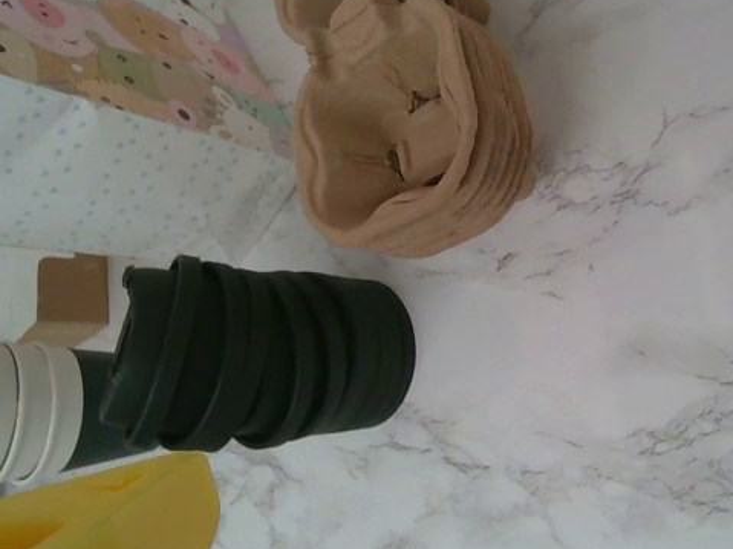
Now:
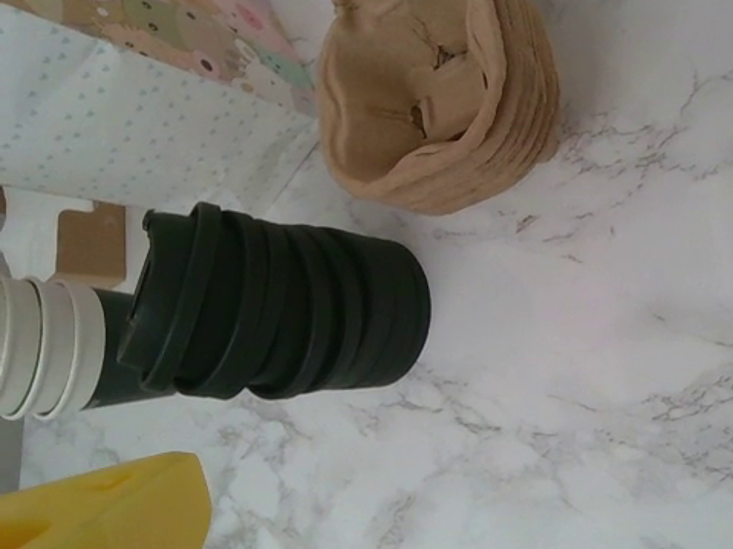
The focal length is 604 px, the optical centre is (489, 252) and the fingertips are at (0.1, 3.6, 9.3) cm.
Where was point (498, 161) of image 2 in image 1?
[474, 206]
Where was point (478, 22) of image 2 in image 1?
[448, 72]
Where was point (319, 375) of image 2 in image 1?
[306, 421]
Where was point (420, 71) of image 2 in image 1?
[395, 115]
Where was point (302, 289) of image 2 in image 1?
[285, 337]
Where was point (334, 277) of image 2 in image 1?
[317, 323]
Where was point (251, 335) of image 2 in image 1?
[235, 387]
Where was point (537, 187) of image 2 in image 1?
[516, 225]
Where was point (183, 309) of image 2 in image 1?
[165, 363]
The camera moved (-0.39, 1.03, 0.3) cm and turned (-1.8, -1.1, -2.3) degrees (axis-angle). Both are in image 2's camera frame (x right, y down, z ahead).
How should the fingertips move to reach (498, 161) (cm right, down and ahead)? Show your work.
Same point in image 1: (474, 206)
Lens distortion: small
Corrected for the turn = (474, 206) rotated by (1.8, 1.1, 2.3) degrees = (488, 187)
Parallax in y = 187 − 161 = 26 px
Pixels from centre = 187 − 252 = -65 px
Depth = (focal length × move down − pixels from centre × move ahead) ÷ parallax = (604 × 1.03 − (-65) × 0.3) ÷ 26 = (622.12 − (-19.5)) ÷ 26 = 641.62 ÷ 26 = 24.7 cm
Right of the camera = (x − centre x) × depth ÷ focal length = (498 − 489) × 24.7 ÷ 604 = 0.4 cm
Down from the camera = (y − centre y) × depth ÷ focal length = (161 − 252) × 24.7 ÷ 604 = -3.7 cm
Offset = (right, down, depth) − fingertips = (0.4, -3.7, 24.7) − (0.1, 3.6, 9.3) = (0.3, -7.3, 15.4) cm
Is that point where the fingertips would close? no
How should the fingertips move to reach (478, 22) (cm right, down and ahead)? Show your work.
Same point in image 1: (448, 72)
Lens distortion: small
Corrected for the turn = (448, 72) rotated by (1.8, 1.1, 2.3) degrees = (467, 50)
Parallax in y = 50 − 22 = 28 px
Pixels from centre = 50 − 252 = -202 px
Depth = (focal length × move down − pixels from centre × move ahead) ÷ parallax = (604 × 1.03 − (-202) × 0.3) ÷ 28 = (622.12 − (-60.6)) ÷ 28 = 682.72 ÷ 28 = 24.4 cm
Right of the camera = (x − centre x) × depth ÷ focal length = (478 − 489) × 24.4 ÷ 604 = -0.4 cm
Down from the camera = (y − centre y) × depth ÷ focal length = (22 − 252) × 24.4 ÷ 604 = -9.3 cm
Offset = (right, down, depth) − fingertips = (-0.4, -9.3, 24.4) − (0.1, 3.6, 9.3) = (-0.5, -12.9, 15.1) cm
Is that point where the fingertips would close? no
